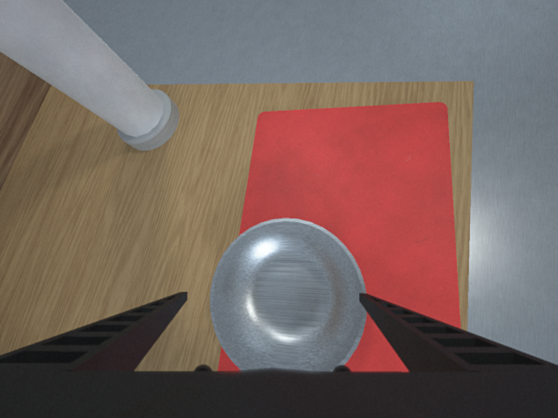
What distance separates the surface at (212, 58) from the bowl at (288, 298)?
Answer:
roughly 1.423 m
What's the range from the camera to the bowl at (288, 298)?
Answer:
roughly 0.251 m
Between the surface at (207, 178) and the surface at (76, 171), how far is it?
Answer:
roughly 0.227 m
Find the distance between the surface at (181, 17) and the camera.
Answer:
roughly 1.460 m
The surface at (207, 178) is how far from the camera?
Answer:
roughly 0.321 m
Which has the larger distance to the camera, the surface at (76, 171) or the surface at (486, 94)?
Answer:
the surface at (486, 94)
What is the depth value of the surface at (166, 43)?
Answer:
roughly 1.430 m
Tell me the distance from the camera to the surface at (212, 58).
Answer:
roughly 1.308 m
